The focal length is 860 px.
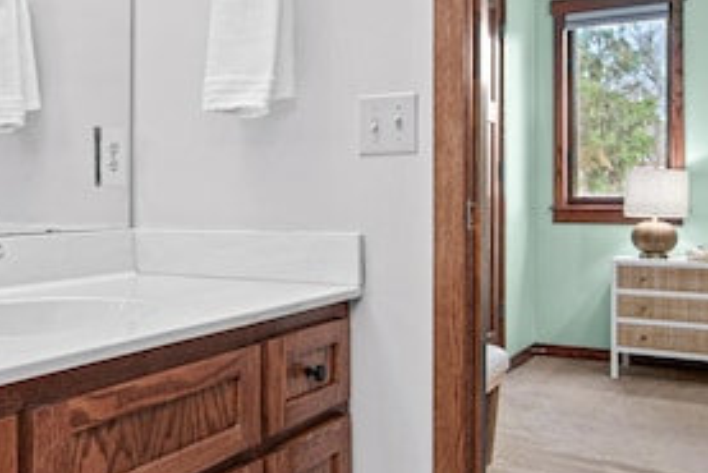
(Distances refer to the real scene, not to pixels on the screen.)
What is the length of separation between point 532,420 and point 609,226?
1736mm

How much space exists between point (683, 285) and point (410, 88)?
11.8 feet

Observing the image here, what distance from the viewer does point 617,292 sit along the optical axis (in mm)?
4940

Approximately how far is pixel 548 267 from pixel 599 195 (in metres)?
0.51

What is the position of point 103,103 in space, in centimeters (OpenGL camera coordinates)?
(-59, 31, -193)

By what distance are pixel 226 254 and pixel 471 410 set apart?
0.59m

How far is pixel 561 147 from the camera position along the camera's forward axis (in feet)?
17.7

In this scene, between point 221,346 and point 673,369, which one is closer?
point 221,346

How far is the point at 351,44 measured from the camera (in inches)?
67.1

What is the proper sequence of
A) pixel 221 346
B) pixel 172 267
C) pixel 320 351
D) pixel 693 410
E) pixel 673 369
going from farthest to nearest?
pixel 673 369
pixel 693 410
pixel 172 267
pixel 320 351
pixel 221 346

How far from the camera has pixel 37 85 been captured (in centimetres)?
184

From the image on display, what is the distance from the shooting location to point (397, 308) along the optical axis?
169 cm

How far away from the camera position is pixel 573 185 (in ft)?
17.9

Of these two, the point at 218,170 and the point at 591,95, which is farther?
the point at 591,95

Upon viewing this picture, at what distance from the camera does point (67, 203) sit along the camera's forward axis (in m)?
1.87

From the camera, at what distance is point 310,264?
174 centimetres

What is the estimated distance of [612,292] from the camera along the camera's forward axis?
16.4 feet

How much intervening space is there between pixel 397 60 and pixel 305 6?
24 cm

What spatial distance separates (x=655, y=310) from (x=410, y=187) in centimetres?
356

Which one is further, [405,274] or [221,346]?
[405,274]

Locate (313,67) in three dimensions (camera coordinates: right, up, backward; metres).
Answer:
(-0.09, 0.34, -1.74)

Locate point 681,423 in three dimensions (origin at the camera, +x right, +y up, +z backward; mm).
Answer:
(1342, -782, -4034)

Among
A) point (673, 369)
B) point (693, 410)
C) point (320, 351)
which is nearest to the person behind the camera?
point (320, 351)
